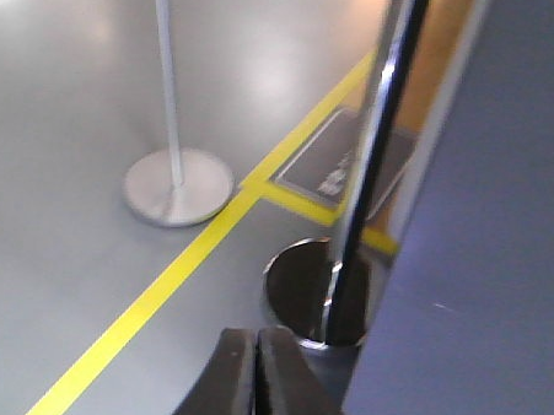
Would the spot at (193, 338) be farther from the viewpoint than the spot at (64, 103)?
No.
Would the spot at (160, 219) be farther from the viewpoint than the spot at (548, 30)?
Yes.
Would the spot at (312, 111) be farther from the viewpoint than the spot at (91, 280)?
Yes.
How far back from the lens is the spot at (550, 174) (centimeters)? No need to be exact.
49cm.
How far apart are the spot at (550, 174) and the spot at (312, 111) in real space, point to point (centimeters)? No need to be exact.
142cm.
